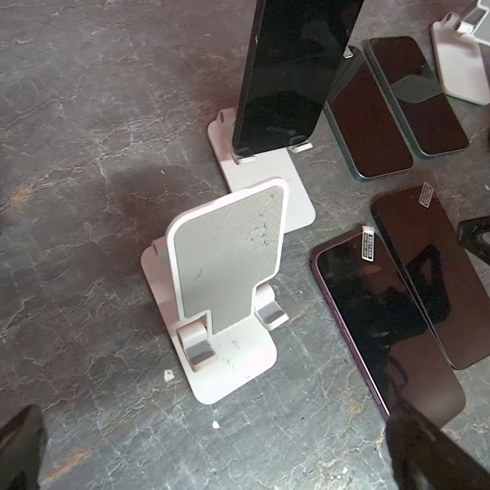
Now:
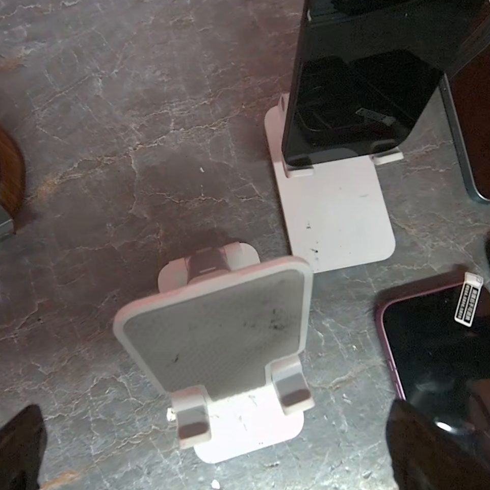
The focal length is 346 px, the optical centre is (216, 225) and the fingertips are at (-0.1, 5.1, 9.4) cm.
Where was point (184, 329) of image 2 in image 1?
[209, 240]
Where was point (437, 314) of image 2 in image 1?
[350, 256]
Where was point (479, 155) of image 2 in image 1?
[354, 148]
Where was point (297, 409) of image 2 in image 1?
[277, 323]
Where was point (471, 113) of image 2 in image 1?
[345, 122]
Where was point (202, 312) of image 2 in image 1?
[222, 223]
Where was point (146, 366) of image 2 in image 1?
[178, 283]
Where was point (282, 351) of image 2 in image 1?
[266, 270]
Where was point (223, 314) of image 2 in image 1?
[235, 226]
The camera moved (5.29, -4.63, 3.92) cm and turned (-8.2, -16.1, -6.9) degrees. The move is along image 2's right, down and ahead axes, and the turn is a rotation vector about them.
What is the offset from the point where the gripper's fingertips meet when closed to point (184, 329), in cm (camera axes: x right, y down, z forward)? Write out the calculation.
Same point in image 1: (209, 240)
Lens distortion: small
Corrected for the turn = (209, 240) rotated by (8.2, 16.1, 6.9) degrees = (310, 195)
Parallax in y = 195 - 329 = -134 px
Pixels from centre = 195 - 225 = -30 px
Depth = (focal length × move down - pixels from centre × move ahead) / parallax = (346 × (-4.63) - (-30) × 3.92) / (-134) = (-1601.98 - (-117.6)) / (-134) = -1484.38 / (-134) = 11.1 cm
Right of the camera ≈ -1.0 cm
Down from the camera ≈ 3.1 cm
Offset = (right, down, depth) - fingertips = (-1.0, 3.1, 11.1) - (-0.1, 5.1, 9.4) = (-0.9, -2.0, 1.7) cm
If I closed now, would that point be between the fingertips? no
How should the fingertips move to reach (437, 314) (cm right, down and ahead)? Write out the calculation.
Same point in image 1: (350, 256)
Lens distortion: small
Corrected for the turn = (350, 256) rotated by (8.2, 16.1, 6.9) degrees = (475, 232)
Parallax in y = 232 - 314 = -82 px
Pixels from centre = 232 - 225 = 7 px
Depth = (focal length × move down - pixels from centre × move ahead) / parallax = (346 × (-4.63) - 7 × 3.92) / (-82) = (-1601.98 - 27.44) / (-82) = -1629.42 / (-82) = 19.9 cm
Right of the camera ≈ 12.8 cm
Down from the camera ≈ 4.8 cm
Offset = (right, down, depth) - fingertips = (12.8, 4.8, 19.9) - (-0.1, 5.1, 9.4) = (12.9, -0.3, 10.5) cm
If I closed now, would that point be between the fingertips? no
